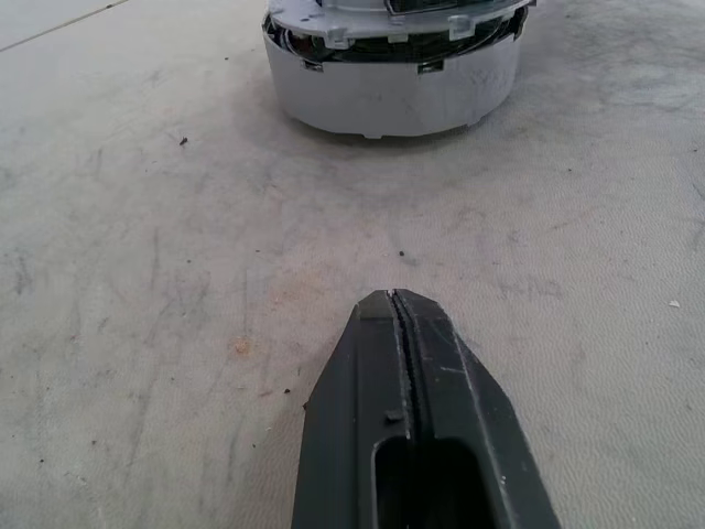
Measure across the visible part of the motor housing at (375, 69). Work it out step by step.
Actual size ≈ 7.7 cm
Edge pixels: (270, 69), (517, 69)
Apparent size = 517 - 270 = 247 px
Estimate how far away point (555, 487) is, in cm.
7.0
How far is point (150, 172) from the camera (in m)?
0.135
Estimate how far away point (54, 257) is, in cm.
11.3
